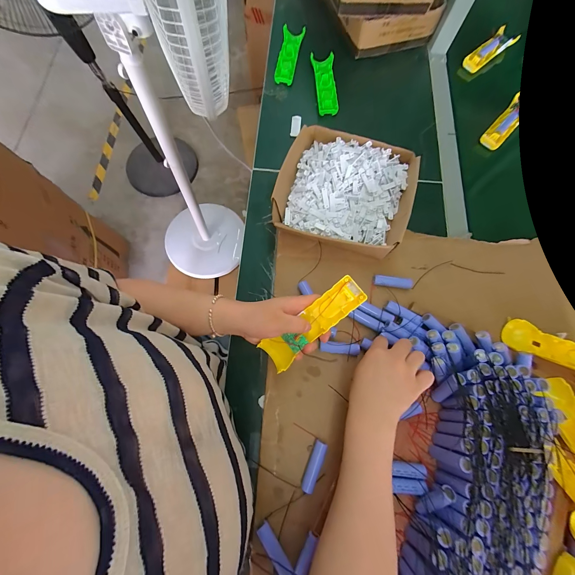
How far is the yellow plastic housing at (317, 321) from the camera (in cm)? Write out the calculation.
Opposite edges: (269, 357), (360, 287)
True span: about 15.9 cm
Span in pixels = sqrt((360 - 269)^2 + (357 - 287)^2) = 115 px
Focal length: about 260 px
Distance from the camera = focal length * true span / span in pixels = 260 * 15.9 / 115 = 35.9 cm
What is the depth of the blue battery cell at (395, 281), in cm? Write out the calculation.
Opposite edges: (372, 279), (413, 284)
True span: about 7.5 cm
Span in pixels = sqrt((413 - 372)^2 + (284 - 279)^2) = 41 px
Distance from the camera = focal length * true span / span in pixels = 260 * 7.5 / 41 = 47.6 cm
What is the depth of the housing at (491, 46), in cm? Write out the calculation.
Opposite edges: (472, 74), (519, 34)
True span: about 15.4 cm
Span in pixels = sqrt((519 - 472)^2 + (74 - 34)^2) = 62 px
Distance from the camera = focal length * true span / span in pixels = 260 * 15.4 / 62 = 64.6 cm
